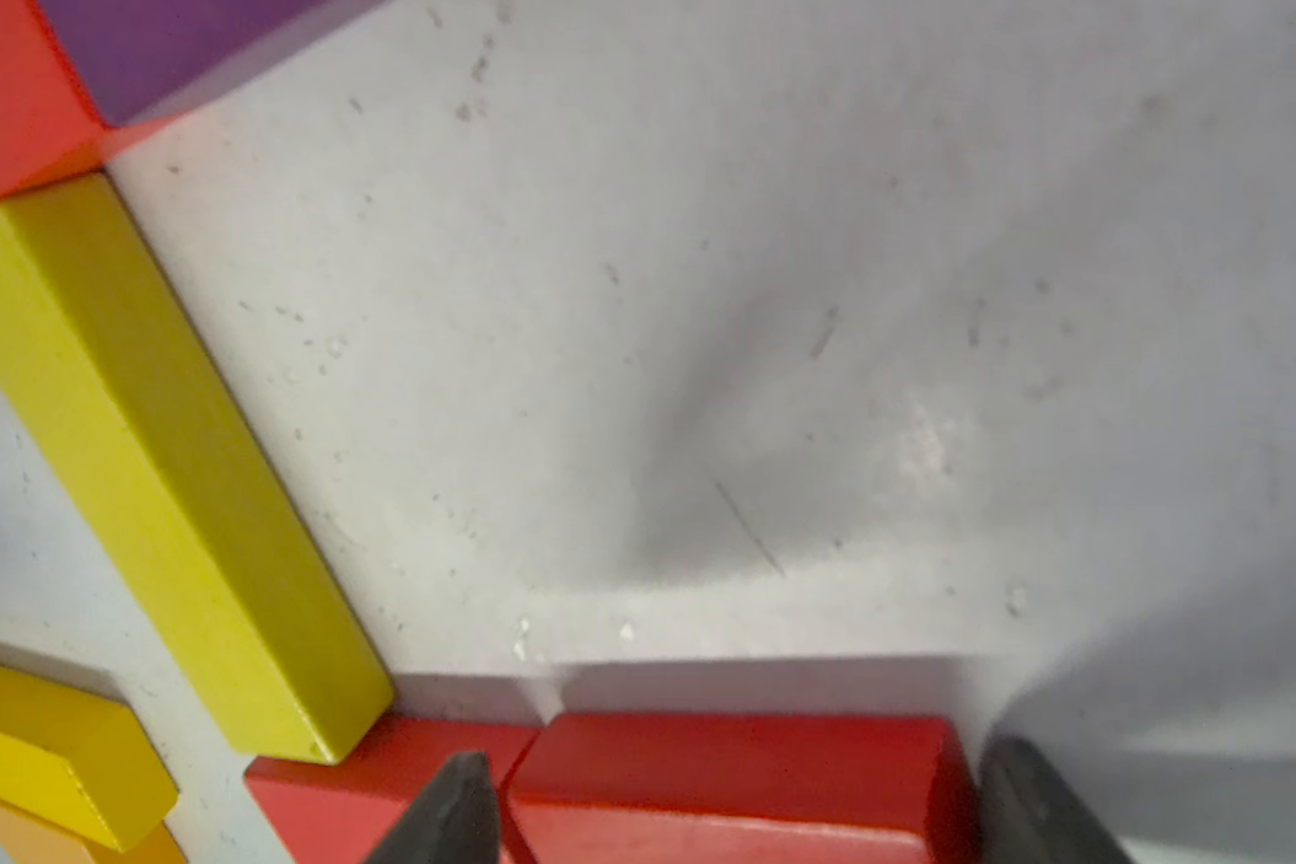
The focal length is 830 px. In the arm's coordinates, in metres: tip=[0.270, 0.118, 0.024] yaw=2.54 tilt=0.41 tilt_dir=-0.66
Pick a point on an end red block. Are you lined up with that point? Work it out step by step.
End red block: at (753, 842)
Going straight down, the gripper lands at: (749, 767)
Offset right in the picture ~ 0.003 m
Offset up in the picture ~ -0.006 m
Picture right, in the arm's axes = (cos(yaw), sin(yaw)) = (cos(2.54), sin(2.54)) = (-0.824, 0.566)
Picture up, in the arm's axes = (-sin(yaw), cos(yaw)) = (-0.566, -0.824)
Move = offset right * picture right + offset up * picture up = 0.003 * (-0.824, 0.566) + (-0.006) * (-0.566, -0.824) = (0.001, 0.007) m
New position = tip + move = (0.270, 0.118) + (0.001, 0.007) = (0.271, 0.125) m
Length of the move = sqrt(0.001**2 + 0.007**2) = 0.007 m
Lined up (within 0.02 m)? 0.007 < 0.02, so yes
